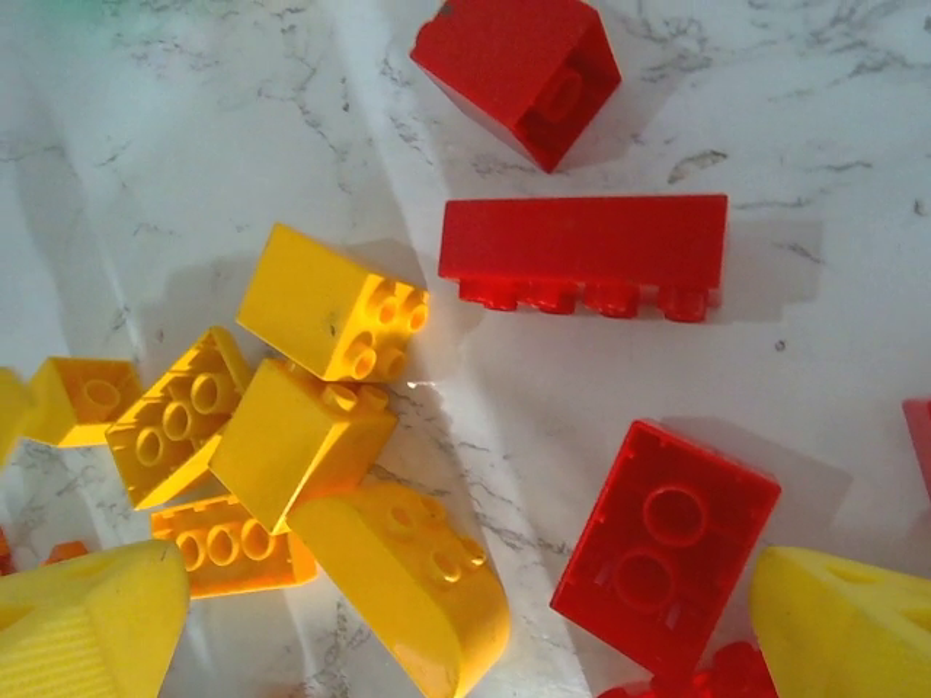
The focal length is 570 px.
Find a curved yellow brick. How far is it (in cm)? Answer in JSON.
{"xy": [408, 582], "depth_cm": 13.8}
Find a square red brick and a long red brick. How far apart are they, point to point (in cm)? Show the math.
Square red brick: at (666, 541), depth ≈ 12.2 cm
Long red brick: at (582, 240), depth ≈ 12.5 cm
Difference across the image ≈ 6.7 cm
Depth difference = 12.5 - 12.2 = 0.3 cm
Total distance = √(difference across the image² + depth difference²) = √(6.7² + 0.3²) = 6.7 cm
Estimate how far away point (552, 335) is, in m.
0.159
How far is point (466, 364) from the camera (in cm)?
16.9
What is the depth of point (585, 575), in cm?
12.9
